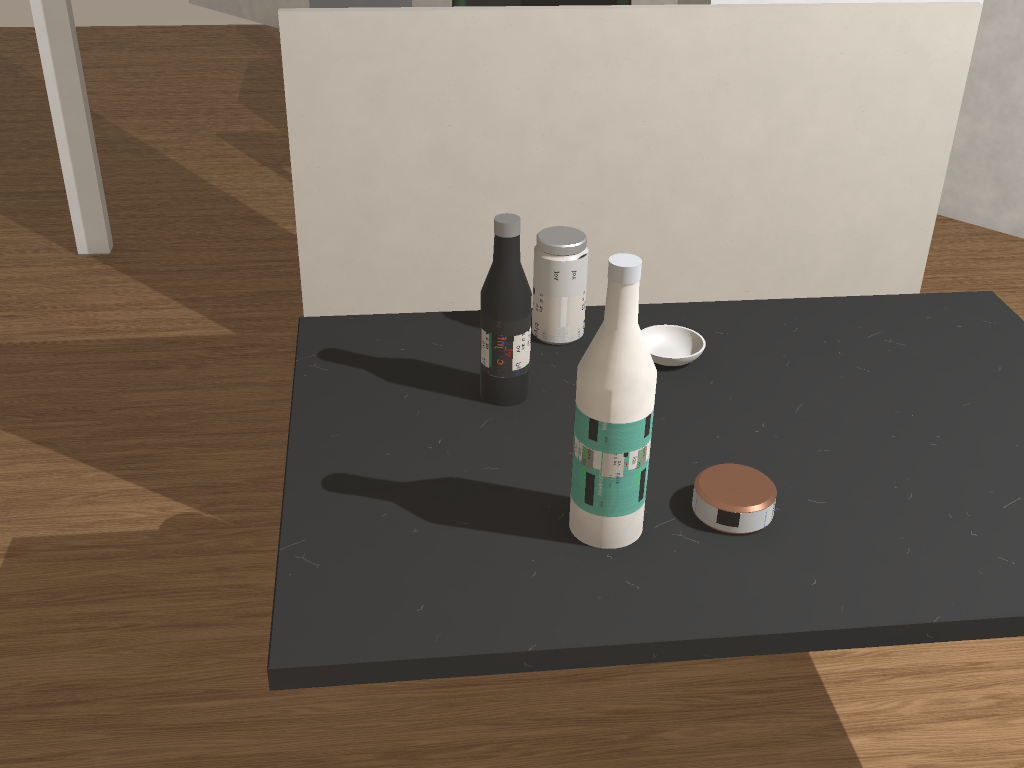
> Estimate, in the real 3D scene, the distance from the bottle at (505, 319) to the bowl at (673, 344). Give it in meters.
0.29
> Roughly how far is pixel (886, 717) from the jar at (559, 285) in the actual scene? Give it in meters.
0.89
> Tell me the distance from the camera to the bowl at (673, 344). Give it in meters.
1.52
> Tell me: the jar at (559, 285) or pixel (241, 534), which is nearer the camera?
jar at (559, 285)
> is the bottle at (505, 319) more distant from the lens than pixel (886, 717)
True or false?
false
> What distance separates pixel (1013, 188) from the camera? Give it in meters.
3.38
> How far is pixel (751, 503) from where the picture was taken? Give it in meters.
1.17
